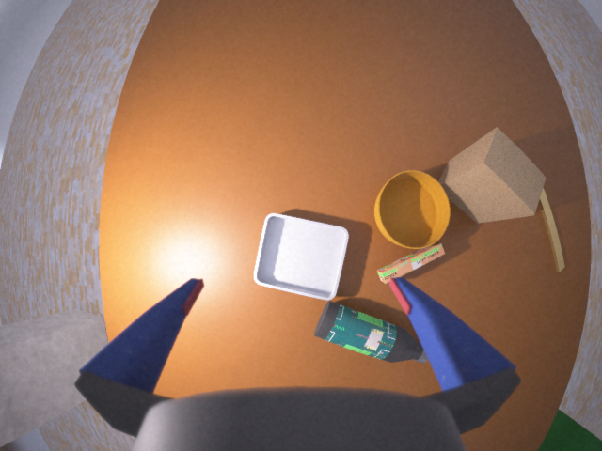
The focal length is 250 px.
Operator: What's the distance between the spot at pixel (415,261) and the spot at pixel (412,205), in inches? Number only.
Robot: 3.5
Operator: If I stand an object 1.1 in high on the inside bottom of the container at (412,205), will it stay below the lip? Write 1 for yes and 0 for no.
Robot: 1
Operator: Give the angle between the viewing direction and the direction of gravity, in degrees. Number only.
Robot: 7
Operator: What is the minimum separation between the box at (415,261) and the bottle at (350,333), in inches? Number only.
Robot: 2.0
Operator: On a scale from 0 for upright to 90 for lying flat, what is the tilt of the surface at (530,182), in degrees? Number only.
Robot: 90
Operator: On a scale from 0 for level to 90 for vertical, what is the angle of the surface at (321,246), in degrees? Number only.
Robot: 0
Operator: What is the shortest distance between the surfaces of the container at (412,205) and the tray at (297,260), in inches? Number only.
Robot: 1.8
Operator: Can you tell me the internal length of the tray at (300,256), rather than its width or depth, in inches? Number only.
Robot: 4.5
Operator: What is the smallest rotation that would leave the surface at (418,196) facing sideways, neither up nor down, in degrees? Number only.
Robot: 90
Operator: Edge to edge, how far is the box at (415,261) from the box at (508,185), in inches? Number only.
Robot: 2.9
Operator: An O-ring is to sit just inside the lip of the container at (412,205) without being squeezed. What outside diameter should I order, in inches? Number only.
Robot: 4.2
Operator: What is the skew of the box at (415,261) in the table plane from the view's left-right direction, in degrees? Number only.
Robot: 23
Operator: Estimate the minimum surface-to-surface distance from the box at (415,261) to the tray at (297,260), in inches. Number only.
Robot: 2.1
